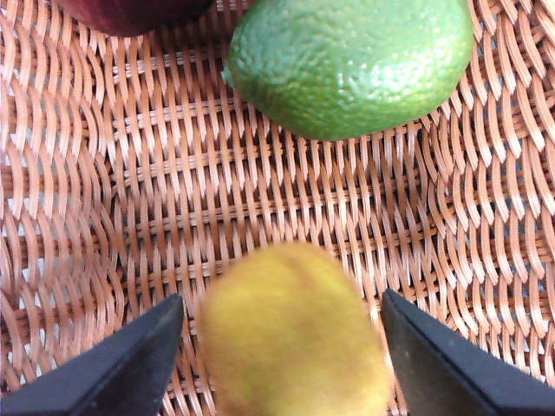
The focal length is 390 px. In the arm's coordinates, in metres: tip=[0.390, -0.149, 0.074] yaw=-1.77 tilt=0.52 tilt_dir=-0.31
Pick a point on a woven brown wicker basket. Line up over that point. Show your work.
Woven brown wicker basket: pixel (145, 178)
Where the gripper would land: (287, 303)
Gap right in the picture: about -0.056 m
Gap up in the picture: about 0.049 m
Picture right, in the arm's axes = (cos(yaw), sin(yaw)) = (cos(-1.77), sin(-1.77)) = (-0.198, -0.980)
Picture up, in the arm's axes = (-sin(yaw), cos(yaw)) = (0.980, -0.198)
Move = gap right * picture right + gap up * picture up = -0.056 * (-0.198, -0.980) + 0.049 * (0.980, -0.198) = (0.059, 0.045) m
Target = tip + move = (0.390, -0.149) + (0.059, 0.045) = (0.449, -0.104) m
Distance to move = sqrt(0.059^2 + 0.045^2) = 0.074 m
Lined up to begin with (within 0.02 m)? 0.074 >= 0.02, so no
